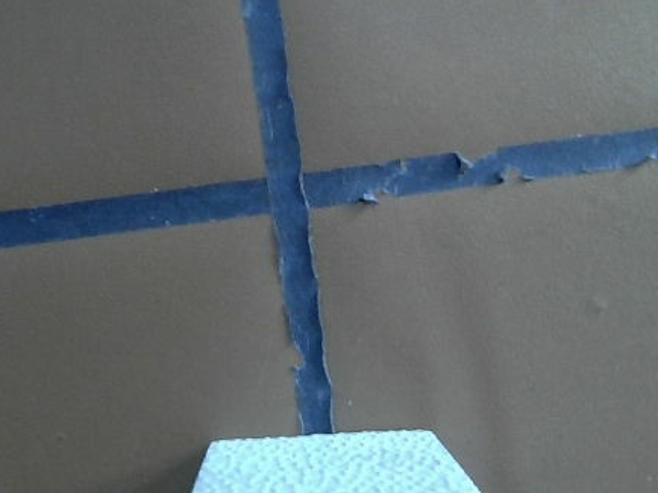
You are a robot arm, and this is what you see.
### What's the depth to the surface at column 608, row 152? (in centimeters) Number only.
19.6

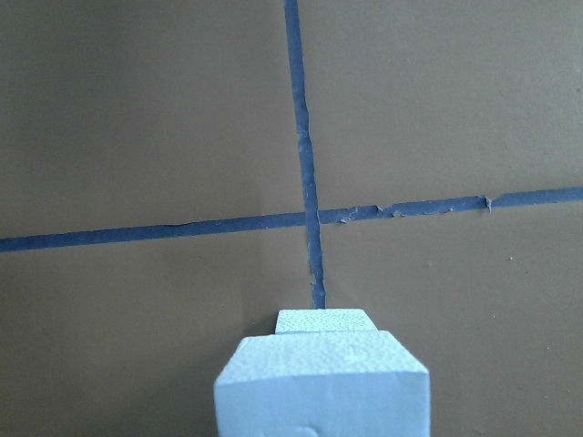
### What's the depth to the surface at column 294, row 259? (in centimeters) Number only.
30.5

